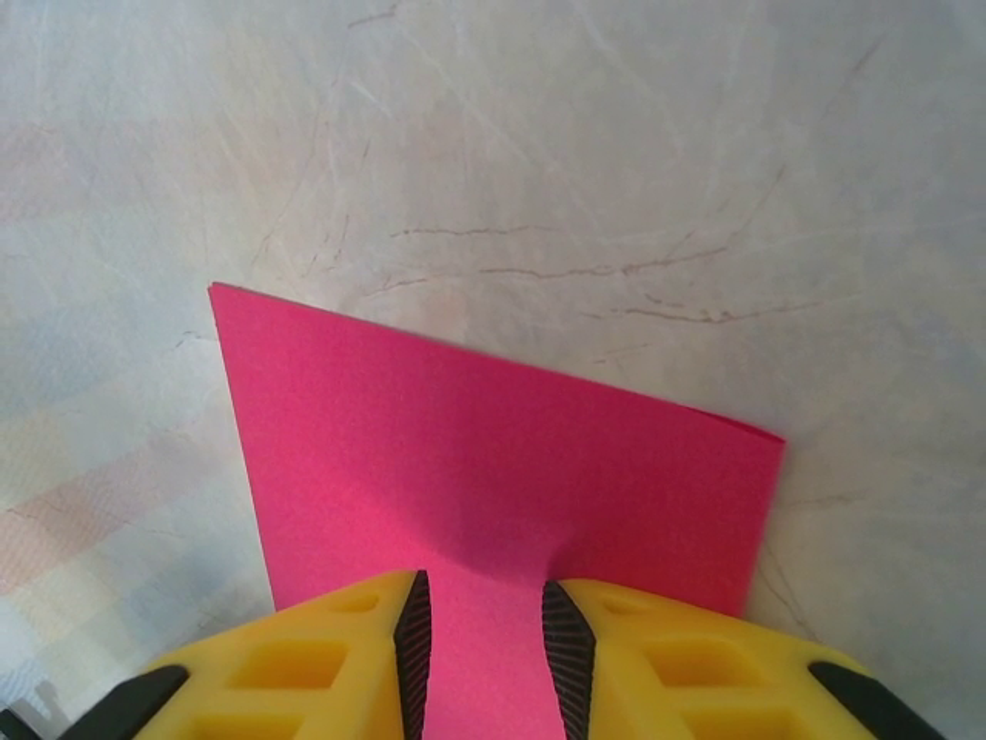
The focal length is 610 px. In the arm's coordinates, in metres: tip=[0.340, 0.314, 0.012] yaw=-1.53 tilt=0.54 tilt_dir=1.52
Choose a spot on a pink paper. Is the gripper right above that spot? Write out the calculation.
Pink paper: pixel (402, 450)
Where the gripper would land: (505, 587)
Gap right in the image ≈ -0.019 m
Gap up in the image ≈ 0.020 m
Image right, in the arm's axes = (cos(yaw), sin(yaw)) = (cos(-1.53), sin(-1.53)) = (0.041, -0.999)
Image up, in the arm's axes = (-sin(yaw), cos(yaw)) = (0.999, 0.041)
Move = gap right × image right + gap up × image up = -0.019 × (0.041, -0.999) + 0.020 × (0.999, 0.041) = (0.019, 0.020) m
New position = tip + move = (0.340, 0.314) + (0.019, 0.020) = (0.359, 0.334) m
Length of the move = √(0.019² + 0.020²) = 0.028 m
Lined up (within 0.02 m)? 0.028 ≥ 0.02, so no
